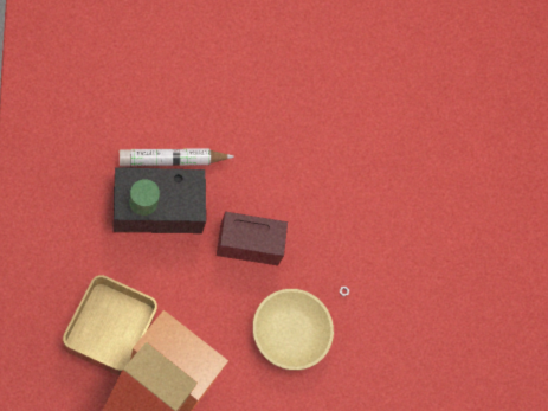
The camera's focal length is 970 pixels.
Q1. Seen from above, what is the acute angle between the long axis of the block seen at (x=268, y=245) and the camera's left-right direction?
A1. 6 deg

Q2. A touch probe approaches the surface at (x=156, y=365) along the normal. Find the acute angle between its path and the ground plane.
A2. 76 deg

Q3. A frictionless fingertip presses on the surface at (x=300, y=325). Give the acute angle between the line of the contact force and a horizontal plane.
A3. 90 deg

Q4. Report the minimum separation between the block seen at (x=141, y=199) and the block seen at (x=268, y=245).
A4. 1.8 cm

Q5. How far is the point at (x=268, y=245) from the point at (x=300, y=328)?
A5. 9.5 cm

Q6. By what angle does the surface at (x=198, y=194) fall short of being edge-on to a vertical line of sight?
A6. 90 deg

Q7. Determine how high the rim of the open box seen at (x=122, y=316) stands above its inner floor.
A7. 2.7 cm

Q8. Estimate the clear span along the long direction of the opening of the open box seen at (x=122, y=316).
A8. 7.7 cm

